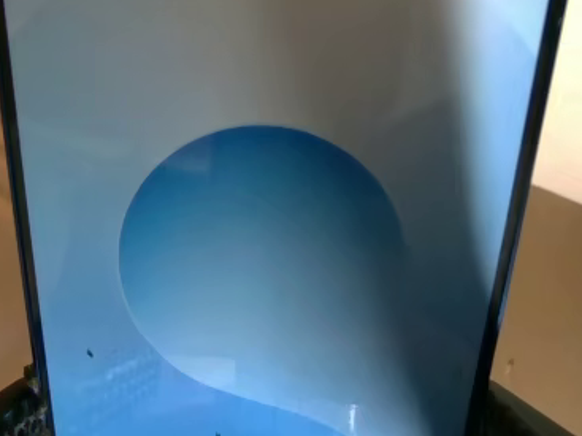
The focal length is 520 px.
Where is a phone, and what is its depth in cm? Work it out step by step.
Position in the image: (273, 94)
Edges: (18, 226), (519, 226)
Size in pixels = 519 - 18 = 501 px
Physical size ~ 7.5 cm
Distance = focal length * physical size / size in pixels = 520 * 7.5 / 501 = 7.8 cm
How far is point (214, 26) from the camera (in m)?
0.069
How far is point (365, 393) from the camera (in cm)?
8.6
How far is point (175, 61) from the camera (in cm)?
7.1
